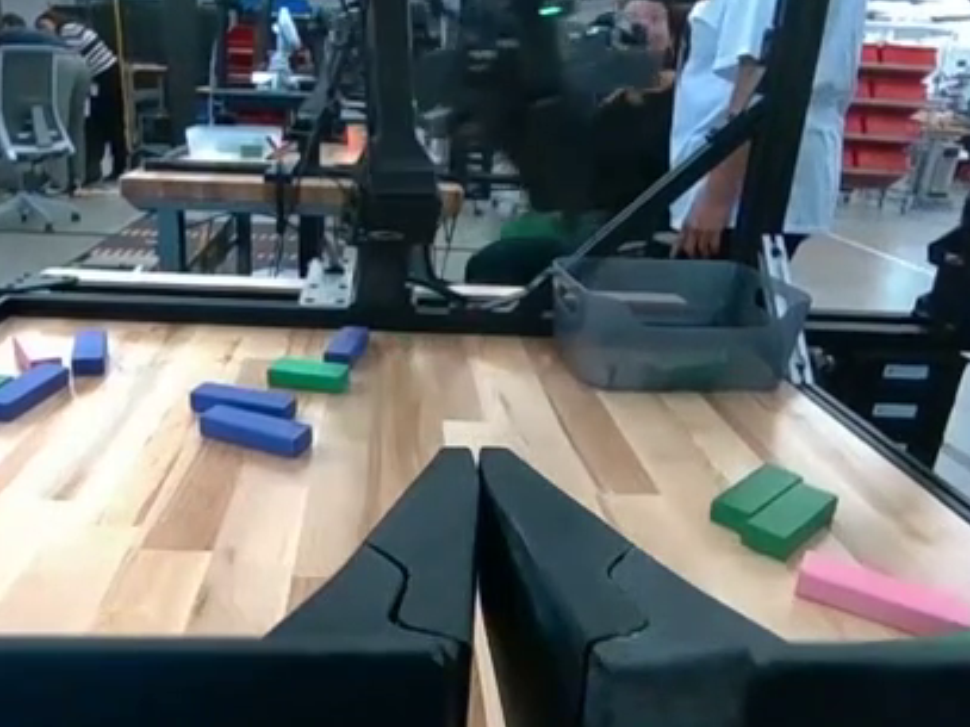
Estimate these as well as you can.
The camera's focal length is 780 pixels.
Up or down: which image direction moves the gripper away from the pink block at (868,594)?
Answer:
up
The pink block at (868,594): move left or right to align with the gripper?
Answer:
left
